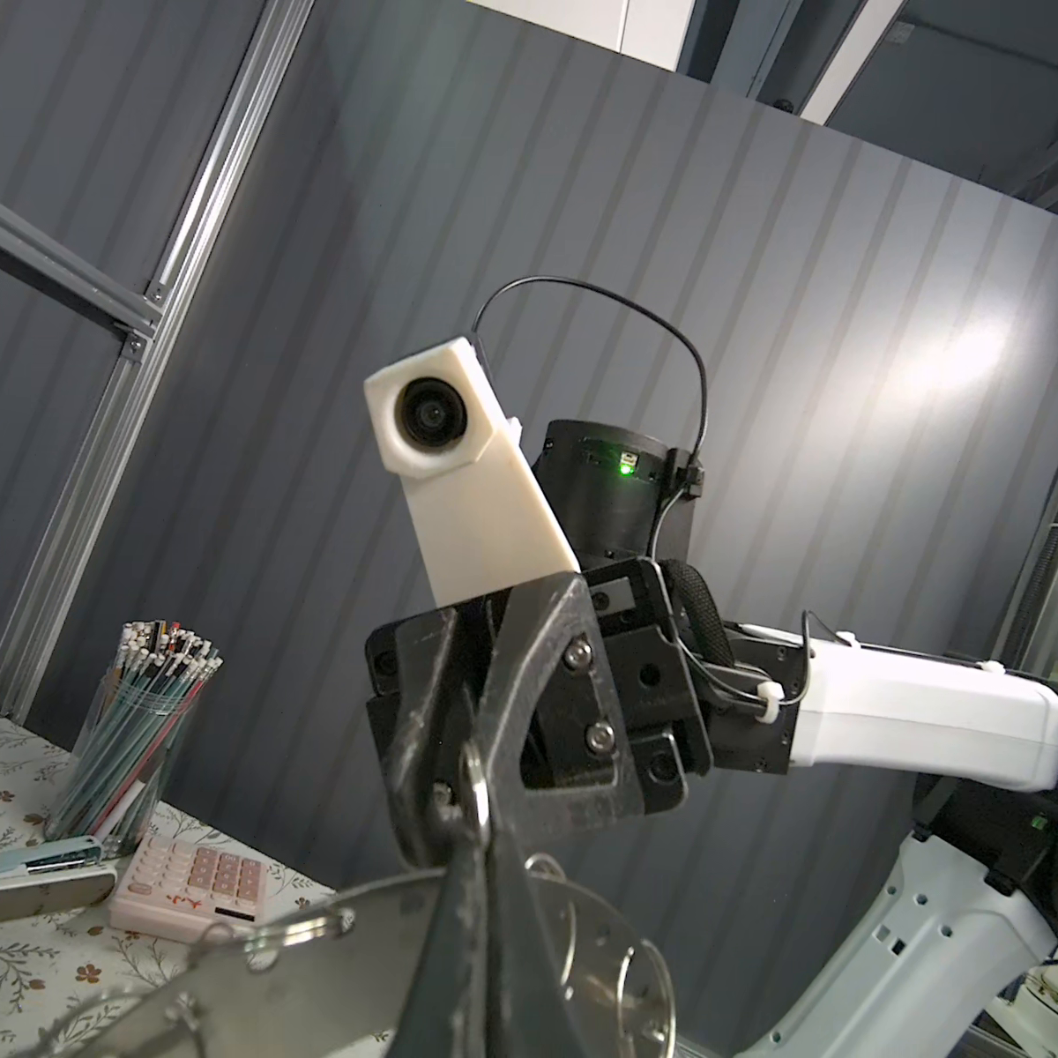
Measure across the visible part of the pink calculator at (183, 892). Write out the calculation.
True span: about 11.6 cm
Opposite edges: (120, 878), (260, 909)
Apparent span = sqrt((260 - 120)^2 + (909 - 878)^2) = 143 px
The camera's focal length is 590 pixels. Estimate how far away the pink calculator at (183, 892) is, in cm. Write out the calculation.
Depth = focal length * true span / apparent span = 590 * 11.6 / 143 = 47.9 cm
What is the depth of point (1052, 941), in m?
0.321
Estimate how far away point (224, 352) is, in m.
0.716
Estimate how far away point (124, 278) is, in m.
0.664
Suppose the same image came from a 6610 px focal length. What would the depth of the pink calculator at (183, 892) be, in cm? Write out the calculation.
Depth = focal length * true span / apparent span = 6610 * 11.6 / 143 = 536.2 cm
